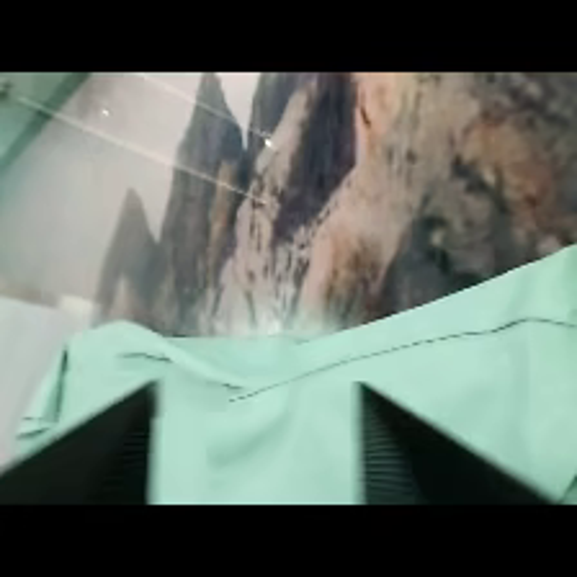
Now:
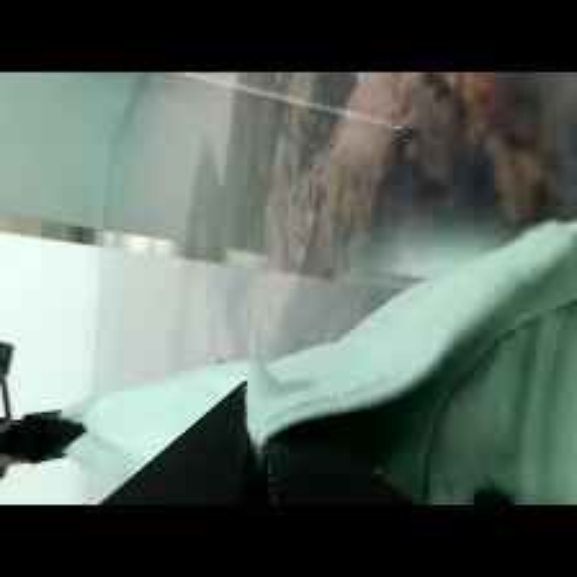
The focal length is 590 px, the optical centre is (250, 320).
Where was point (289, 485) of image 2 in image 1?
on the gripper
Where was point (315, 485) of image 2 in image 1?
on the gripper
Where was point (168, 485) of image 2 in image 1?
on the gripper
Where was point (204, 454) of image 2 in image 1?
on the gripper
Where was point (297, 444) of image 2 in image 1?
on the gripper
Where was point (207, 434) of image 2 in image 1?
on the gripper
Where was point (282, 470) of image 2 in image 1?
on the gripper
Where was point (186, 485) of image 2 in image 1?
on the gripper
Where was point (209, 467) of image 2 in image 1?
on the gripper
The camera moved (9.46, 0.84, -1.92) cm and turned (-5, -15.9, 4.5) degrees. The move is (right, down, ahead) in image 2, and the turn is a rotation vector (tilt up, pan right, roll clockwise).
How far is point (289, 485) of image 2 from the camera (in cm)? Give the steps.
Match in image 1: it moves with the camera, so can't triangulate
Depth ≈ 13.0 cm
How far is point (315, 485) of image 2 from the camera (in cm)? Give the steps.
Match in image 1: it moves with the camera, so can't triangulate
Depth ≈ 12.9 cm
